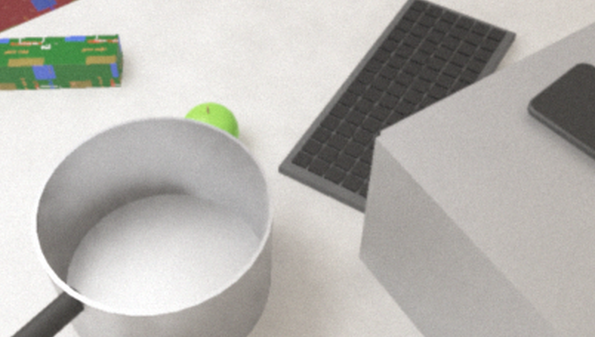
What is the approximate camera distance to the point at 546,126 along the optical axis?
666 mm

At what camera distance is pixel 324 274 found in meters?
0.784

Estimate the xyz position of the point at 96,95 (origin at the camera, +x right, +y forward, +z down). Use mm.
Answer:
(-222, 918, -81)

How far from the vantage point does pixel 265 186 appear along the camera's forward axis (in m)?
0.712

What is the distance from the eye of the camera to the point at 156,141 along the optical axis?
0.769 meters

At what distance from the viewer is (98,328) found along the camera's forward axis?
2.184 ft

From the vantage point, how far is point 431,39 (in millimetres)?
954

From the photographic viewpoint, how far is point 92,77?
2.988 ft

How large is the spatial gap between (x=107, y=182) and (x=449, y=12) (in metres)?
0.447

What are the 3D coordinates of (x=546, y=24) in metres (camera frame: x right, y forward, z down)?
(0.286, 0.996, -0.166)

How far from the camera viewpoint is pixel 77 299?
0.635 m
